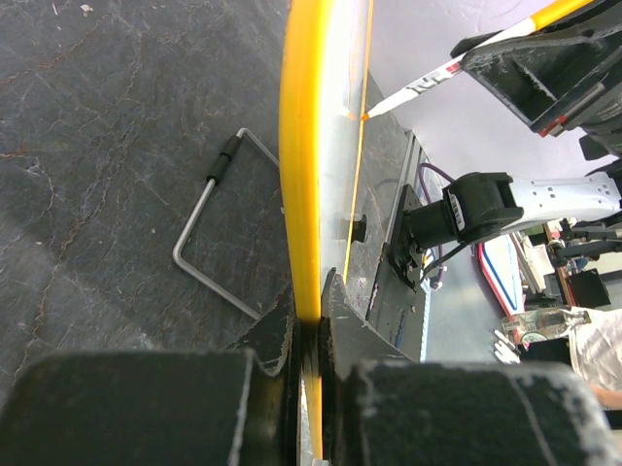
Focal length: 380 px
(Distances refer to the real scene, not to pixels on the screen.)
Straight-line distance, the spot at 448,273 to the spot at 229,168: 49.8 cm.
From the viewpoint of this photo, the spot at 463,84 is 72.4 cm away.
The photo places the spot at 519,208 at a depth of 47.7 cm.
